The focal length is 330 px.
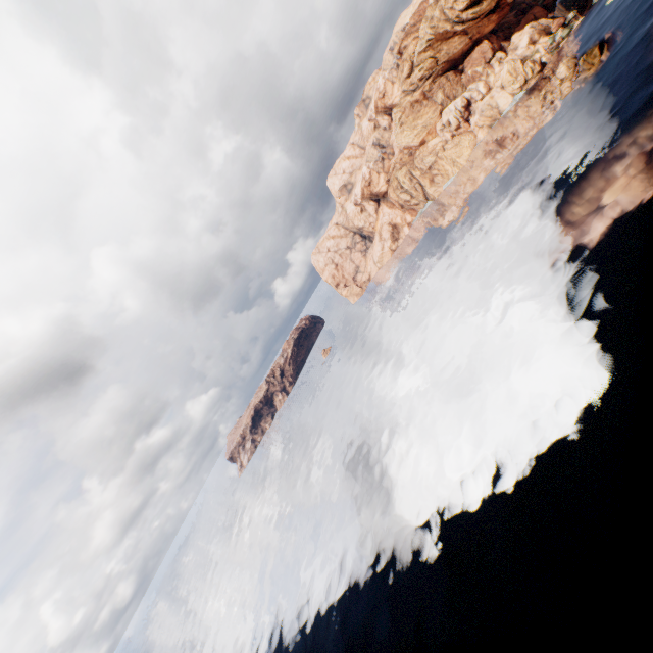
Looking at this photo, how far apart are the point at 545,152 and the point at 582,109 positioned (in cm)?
757

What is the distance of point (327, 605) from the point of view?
47094 mm

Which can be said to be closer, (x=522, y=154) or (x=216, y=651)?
(x=522, y=154)

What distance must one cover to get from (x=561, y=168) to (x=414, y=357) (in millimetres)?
39045

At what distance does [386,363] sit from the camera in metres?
75.4

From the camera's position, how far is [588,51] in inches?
2606

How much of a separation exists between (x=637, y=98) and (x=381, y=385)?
5979 centimetres

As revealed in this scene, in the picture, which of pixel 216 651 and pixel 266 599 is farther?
pixel 216 651

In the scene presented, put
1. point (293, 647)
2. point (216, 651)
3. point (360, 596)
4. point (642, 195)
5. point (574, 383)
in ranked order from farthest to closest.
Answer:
point (216, 651) → point (293, 647) → point (360, 596) → point (642, 195) → point (574, 383)

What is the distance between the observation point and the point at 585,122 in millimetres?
53062

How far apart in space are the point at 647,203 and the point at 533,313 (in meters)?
15.1

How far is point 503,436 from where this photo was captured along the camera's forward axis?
3484 centimetres

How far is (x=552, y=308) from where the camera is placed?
125 ft

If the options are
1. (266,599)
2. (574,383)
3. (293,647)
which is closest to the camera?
(574,383)

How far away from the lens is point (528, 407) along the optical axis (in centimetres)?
3394

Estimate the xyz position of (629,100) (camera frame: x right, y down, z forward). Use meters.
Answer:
(42.48, -31.73, 45.84)

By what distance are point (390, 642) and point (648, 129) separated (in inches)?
2581

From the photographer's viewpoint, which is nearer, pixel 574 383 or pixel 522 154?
pixel 574 383

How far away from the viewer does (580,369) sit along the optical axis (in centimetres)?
3095

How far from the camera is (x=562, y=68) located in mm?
67875

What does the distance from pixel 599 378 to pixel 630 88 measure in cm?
4730

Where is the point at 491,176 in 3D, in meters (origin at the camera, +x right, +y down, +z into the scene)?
(39.46, -36.04, 78.19)

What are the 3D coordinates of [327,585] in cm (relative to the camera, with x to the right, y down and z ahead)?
(8, 3944, 4978)
